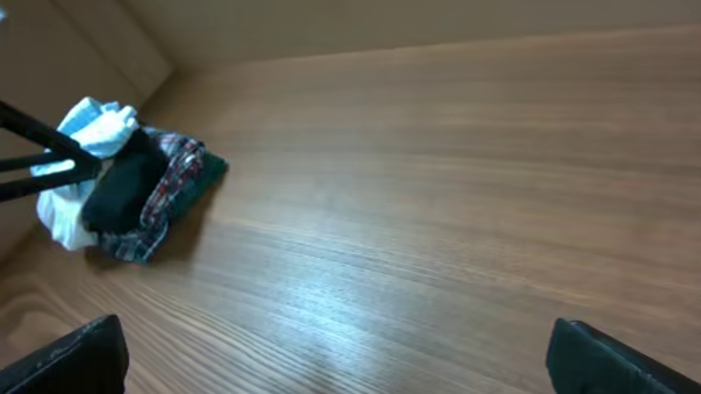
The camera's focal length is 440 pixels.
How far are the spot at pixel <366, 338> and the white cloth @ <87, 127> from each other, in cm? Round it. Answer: 50
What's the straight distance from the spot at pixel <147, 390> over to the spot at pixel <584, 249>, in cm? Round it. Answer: 49
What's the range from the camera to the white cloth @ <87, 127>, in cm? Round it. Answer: 63
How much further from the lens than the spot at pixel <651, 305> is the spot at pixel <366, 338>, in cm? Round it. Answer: 8
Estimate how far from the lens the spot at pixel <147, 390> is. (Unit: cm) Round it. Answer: 50
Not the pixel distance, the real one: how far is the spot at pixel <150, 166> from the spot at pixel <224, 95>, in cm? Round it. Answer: 29
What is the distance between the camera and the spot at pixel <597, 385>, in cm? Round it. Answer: 8
